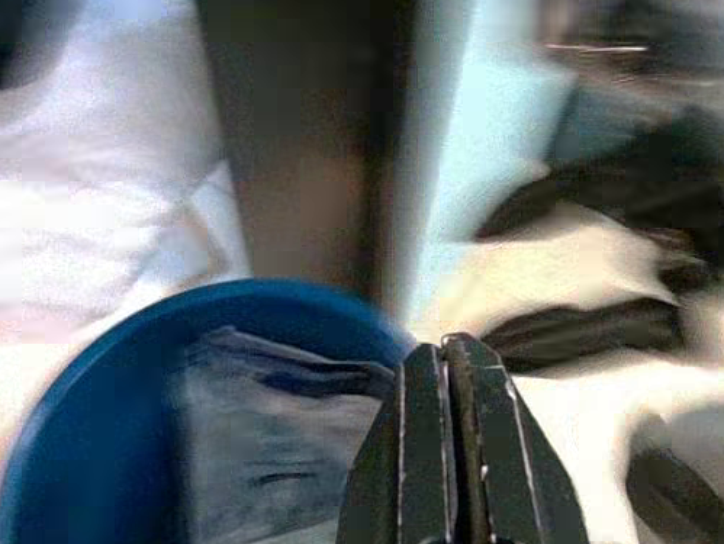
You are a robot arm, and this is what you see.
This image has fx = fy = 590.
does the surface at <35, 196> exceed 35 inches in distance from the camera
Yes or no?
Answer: No.
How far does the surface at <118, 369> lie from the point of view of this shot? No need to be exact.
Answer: 18 inches from the camera.
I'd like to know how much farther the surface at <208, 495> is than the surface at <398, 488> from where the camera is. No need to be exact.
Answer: The surface at <208, 495> is farther by 18 inches.
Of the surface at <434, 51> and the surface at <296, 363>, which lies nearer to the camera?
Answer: Going with the surface at <434, 51>.
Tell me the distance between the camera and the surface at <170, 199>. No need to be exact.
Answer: The camera is 22 inches from the surface at <170, 199>.
